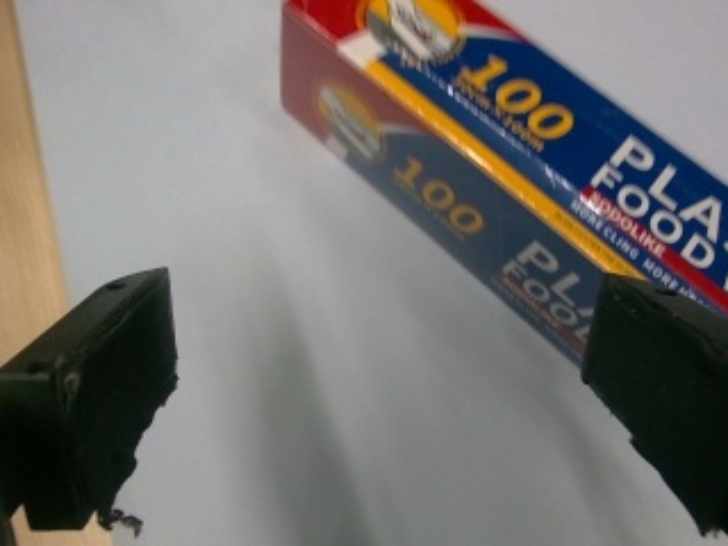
Determine the distance from the spot at pixel (x=644, y=262) to the box at (x=542, y=149). Measure in millimetres. Reply in plain English.
They're about 43 mm apart.
Determine the distance from the spot at pixel (x=651, y=178) to the spot at pixel (x=21, y=462). Measure in millimetres. Reply in plain English.
They're about 166 mm apart.
Determine the distance from the spot at pixel (x=447, y=519) to the spot at pixel (x=704, y=460). Measure in millimetres. Reply in plain English.
They're about 110 mm apart.
Determine the distance from the spot at pixel (x=681, y=467) to the spot at pixel (x=217, y=23). Measure in millimetres. Reply in plain English.
They're about 230 mm apart.
